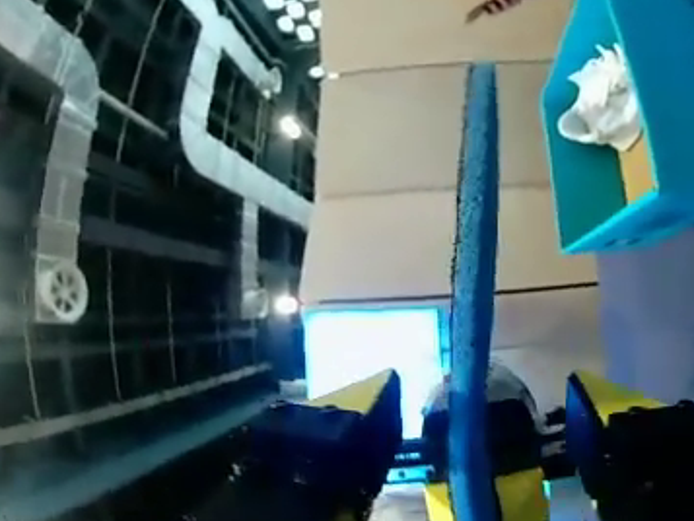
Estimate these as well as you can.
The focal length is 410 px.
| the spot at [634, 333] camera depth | 60 cm |
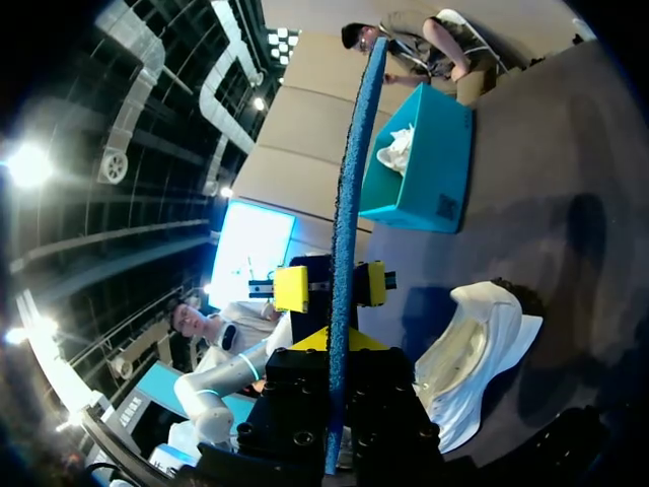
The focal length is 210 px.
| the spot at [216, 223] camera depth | 540 cm |
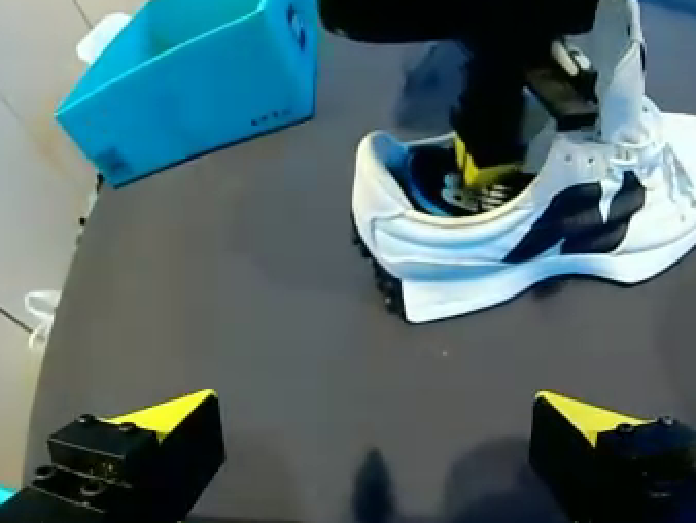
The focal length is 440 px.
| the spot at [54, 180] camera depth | 167 cm |
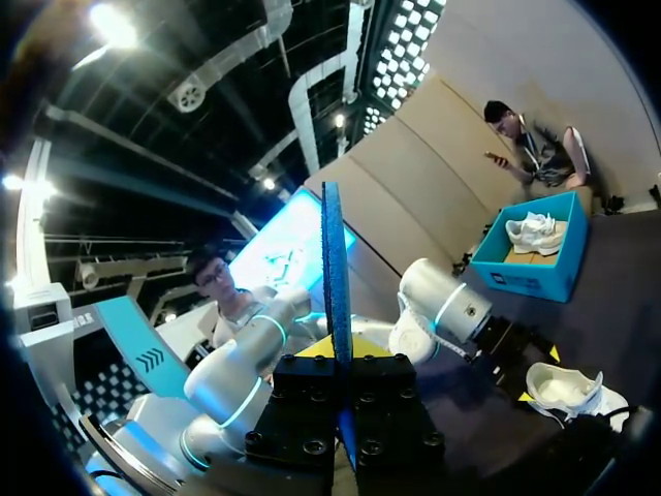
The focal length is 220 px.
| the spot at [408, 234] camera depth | 217 cm |
